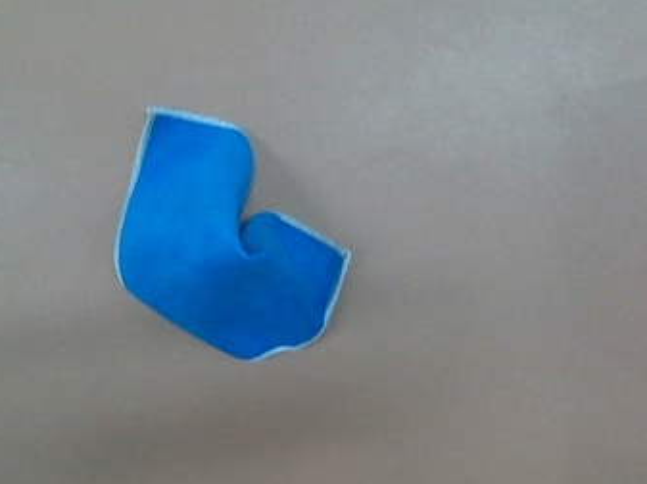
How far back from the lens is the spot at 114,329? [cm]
63.2 cm.
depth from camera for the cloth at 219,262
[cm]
54.2 cm.
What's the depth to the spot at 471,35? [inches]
23.0 in.
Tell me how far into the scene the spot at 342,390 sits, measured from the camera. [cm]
61.8 cm.
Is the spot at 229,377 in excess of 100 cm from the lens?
No.
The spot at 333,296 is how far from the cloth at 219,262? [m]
0.110 m.
